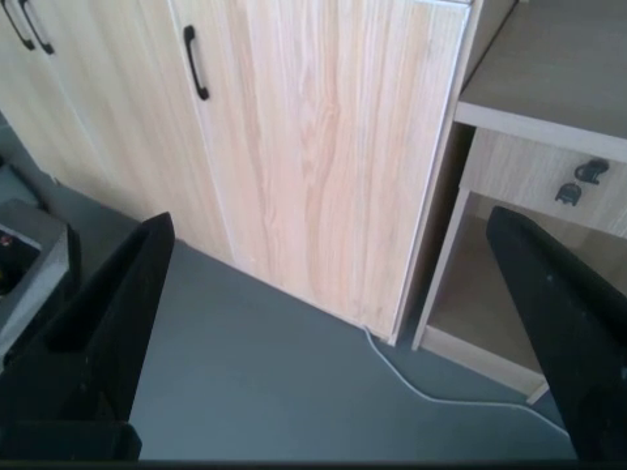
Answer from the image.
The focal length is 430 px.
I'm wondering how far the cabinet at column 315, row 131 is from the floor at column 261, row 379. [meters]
about 0.577 meters

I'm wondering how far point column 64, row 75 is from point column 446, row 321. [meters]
about 0.940 meters

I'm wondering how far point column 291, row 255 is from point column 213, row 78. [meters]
about 0.386 meters

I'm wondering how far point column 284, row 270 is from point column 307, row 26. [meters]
about 0.541 meters

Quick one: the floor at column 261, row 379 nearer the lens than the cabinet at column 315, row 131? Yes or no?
no

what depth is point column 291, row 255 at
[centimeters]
about 89.8 centimeters

